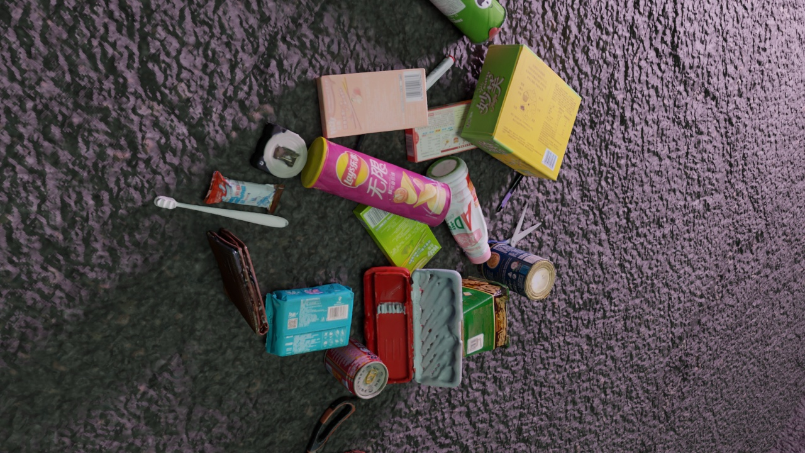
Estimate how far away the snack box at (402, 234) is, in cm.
91.5
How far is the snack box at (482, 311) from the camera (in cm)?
96.7
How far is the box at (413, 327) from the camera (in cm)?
91.8
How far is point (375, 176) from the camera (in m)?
0.786
